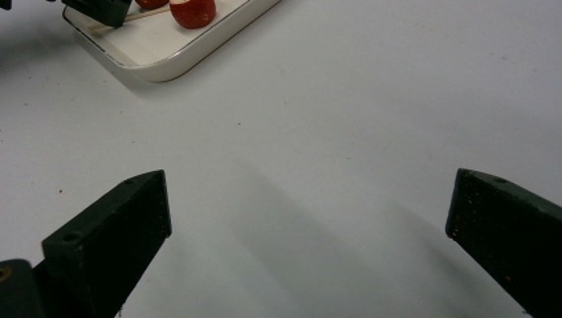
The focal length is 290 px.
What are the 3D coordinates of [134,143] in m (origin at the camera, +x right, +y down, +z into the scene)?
(-0.083, -0.008, 0.163)

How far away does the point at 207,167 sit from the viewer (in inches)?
5.71

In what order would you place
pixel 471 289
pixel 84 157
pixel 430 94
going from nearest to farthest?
pixel 471 289 < pixel 430 94 < pixel 84 157

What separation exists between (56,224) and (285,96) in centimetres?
13.5

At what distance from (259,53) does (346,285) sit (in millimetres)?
145

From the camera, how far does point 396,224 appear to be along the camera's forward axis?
0.114m

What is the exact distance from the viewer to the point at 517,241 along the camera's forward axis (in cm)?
6.7

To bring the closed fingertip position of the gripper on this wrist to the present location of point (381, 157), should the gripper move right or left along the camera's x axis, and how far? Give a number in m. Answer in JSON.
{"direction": "right", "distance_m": 0.037}

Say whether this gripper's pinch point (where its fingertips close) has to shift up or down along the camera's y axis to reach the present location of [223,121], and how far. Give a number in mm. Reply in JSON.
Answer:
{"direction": "up", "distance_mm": 27}

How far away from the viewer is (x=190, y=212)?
0.133 m

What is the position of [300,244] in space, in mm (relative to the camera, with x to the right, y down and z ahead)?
(8, 35, 116)

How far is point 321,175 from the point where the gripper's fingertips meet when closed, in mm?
21

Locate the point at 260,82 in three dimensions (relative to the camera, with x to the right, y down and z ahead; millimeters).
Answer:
(-12, -45, 171)

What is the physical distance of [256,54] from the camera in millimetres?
186

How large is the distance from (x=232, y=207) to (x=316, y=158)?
45 mm

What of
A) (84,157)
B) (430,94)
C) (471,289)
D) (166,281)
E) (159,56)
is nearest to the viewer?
(471,289)

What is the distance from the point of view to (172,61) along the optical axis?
0.566ft

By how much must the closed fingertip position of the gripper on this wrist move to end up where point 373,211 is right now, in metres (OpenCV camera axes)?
(0.029, 0.015, 0.006)

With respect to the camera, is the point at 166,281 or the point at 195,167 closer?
the point at 166,281

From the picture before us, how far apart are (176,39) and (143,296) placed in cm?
16.9

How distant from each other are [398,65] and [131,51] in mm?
184

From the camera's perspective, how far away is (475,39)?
159 millimetres

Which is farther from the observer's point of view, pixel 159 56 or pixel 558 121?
pixel 159 56

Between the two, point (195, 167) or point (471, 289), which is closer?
point (471, 289)

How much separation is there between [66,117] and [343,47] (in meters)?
0.183

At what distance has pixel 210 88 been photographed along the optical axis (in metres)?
0.177

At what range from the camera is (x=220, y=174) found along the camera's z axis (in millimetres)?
141
